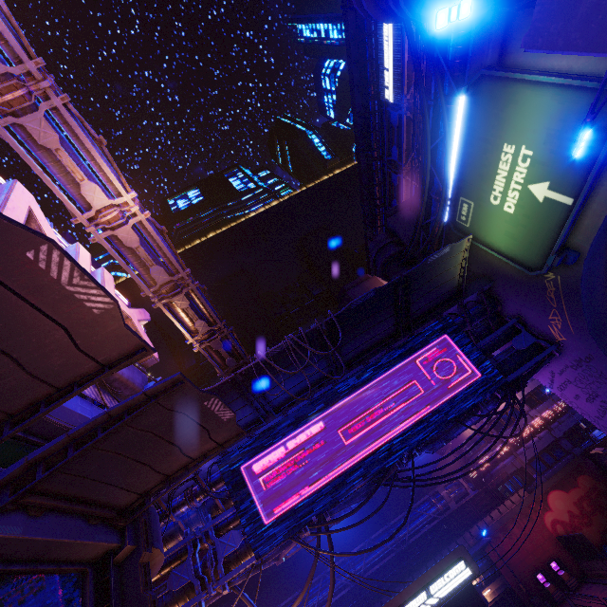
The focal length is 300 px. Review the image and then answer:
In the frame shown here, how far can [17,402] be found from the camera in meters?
5.32

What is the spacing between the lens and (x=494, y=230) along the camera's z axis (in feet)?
49.3

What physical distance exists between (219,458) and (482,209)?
1767 centimetres

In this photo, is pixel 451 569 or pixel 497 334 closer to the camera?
pixel 451 569

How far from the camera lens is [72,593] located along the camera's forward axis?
7270 mm

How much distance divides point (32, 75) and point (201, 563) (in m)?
20.6

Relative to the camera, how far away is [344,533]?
159ft

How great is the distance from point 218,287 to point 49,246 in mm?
74318

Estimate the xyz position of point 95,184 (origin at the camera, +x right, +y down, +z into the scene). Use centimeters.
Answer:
(-901, -515, 1314)

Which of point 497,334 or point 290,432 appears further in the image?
point 497,334

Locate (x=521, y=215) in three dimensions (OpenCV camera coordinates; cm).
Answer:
(960, -387, 1339)

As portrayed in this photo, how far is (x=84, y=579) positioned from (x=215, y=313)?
15007 millimetres

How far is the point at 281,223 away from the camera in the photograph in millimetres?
77875

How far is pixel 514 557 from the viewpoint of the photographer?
26.9 m

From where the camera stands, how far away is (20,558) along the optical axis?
6.39 metres

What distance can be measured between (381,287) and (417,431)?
7.07 metres

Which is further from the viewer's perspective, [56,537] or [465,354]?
[465,354]

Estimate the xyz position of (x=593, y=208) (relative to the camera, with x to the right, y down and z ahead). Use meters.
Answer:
(10.88, -3.58, 11.40)

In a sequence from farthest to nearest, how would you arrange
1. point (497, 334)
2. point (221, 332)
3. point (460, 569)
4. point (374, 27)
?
point (374, 27)
point (221, 332)
point (497, 334)
point (460, 569)

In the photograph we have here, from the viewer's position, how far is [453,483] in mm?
32719

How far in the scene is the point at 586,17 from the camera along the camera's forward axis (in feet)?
18.1

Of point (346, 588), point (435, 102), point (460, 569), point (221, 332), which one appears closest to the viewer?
point (460, 569)

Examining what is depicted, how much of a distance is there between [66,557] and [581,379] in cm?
2186
